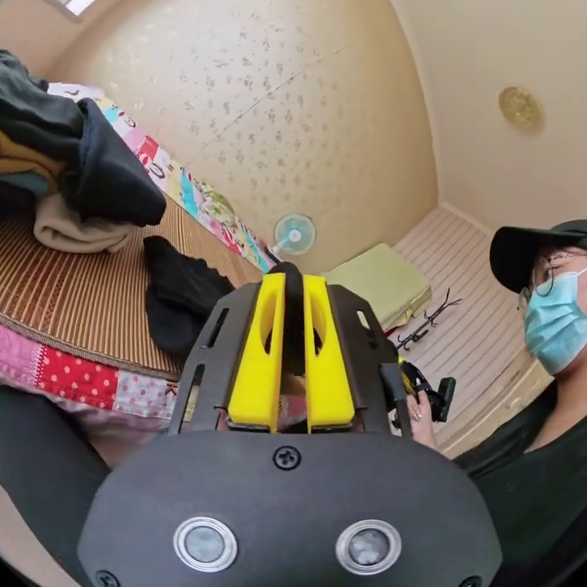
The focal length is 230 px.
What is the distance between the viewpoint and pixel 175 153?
1.583 metres

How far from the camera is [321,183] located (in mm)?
2392

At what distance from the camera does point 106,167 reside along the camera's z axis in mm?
328

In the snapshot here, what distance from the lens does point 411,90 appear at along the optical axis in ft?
6.103

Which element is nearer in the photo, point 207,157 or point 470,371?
point 207,157

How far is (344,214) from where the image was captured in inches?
111.26

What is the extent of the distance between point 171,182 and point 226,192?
83.7cm

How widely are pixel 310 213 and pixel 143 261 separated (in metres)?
2.291

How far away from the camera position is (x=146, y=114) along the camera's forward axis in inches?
49.33

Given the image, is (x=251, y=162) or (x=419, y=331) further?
(x=419, y=331)

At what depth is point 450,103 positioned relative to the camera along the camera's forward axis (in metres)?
1.733

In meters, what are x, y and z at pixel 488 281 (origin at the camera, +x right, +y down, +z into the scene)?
(2.915, -0.128, 2.640)

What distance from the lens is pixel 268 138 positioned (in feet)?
6.037

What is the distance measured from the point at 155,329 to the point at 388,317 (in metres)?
2.895

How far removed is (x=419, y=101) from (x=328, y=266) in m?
2.686

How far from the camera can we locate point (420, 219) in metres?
3.510

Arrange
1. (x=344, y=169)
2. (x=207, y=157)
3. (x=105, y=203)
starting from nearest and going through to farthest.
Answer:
(x=105, y=203)
(x=207, y=157)
(x=344, y=169)

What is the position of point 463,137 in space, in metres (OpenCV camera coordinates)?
(2.214, -1.990, 1.988)

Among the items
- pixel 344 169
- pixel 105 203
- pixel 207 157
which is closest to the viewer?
pixel 105 203

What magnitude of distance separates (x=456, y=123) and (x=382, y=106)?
1.046 meters

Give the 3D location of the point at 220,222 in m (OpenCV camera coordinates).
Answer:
(-0.573, -0.544, 1.663)

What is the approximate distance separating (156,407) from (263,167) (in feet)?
7.216

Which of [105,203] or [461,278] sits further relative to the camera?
[461,278]
